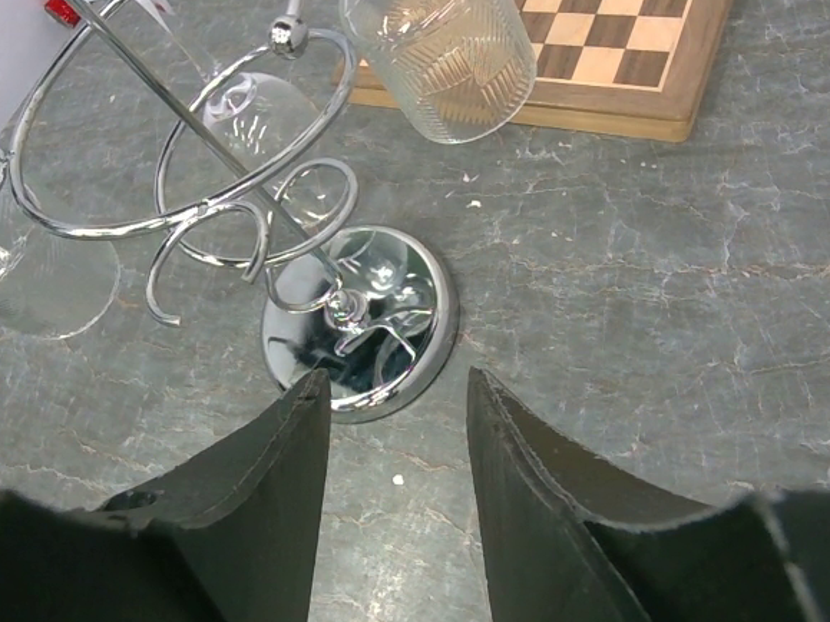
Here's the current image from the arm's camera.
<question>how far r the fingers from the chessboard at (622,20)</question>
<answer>15.9 inches</answer>
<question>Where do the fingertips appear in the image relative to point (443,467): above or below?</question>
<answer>above</answer>
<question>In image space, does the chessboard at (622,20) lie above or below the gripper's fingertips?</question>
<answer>above</answer>
